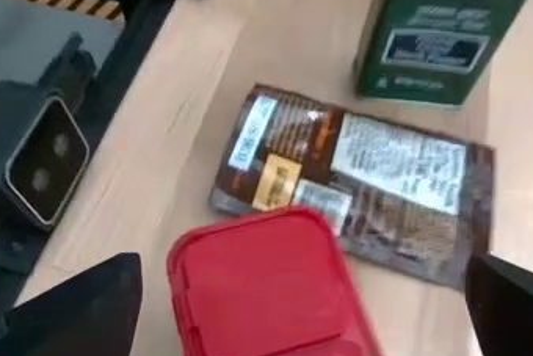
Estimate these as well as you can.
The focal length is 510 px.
Question: Of two statements, 'the dark green pepper tin @ x=439, y=14 is left of the centre' and 'the dark green pepper tin @ x=439, y=14 is right of the centre', which is true, the first or the second?
Answer: the second

Question: Rotating the image by a half turn, which half holds the dark green pepper tin @ x=439, y=14, right or left?
Answer: left

Question: Someone sees this photo directly on a screen. Which half, left or right, should they look at to find the flat brown packet @ x=361, y=181?
Answer: right

